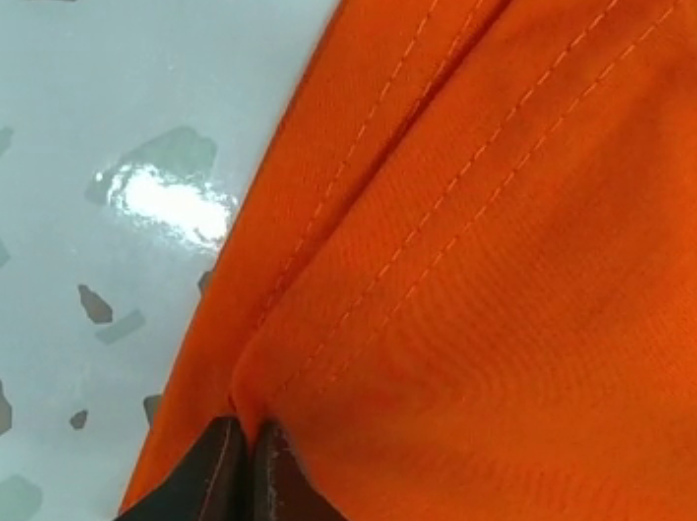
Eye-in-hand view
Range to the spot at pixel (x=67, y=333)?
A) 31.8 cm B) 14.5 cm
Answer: B
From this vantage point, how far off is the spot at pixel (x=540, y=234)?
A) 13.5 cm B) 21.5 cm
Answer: A
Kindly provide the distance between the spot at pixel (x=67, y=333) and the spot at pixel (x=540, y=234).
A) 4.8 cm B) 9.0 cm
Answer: B
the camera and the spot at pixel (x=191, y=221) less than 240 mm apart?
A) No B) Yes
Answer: B
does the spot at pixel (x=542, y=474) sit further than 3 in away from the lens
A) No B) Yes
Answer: B
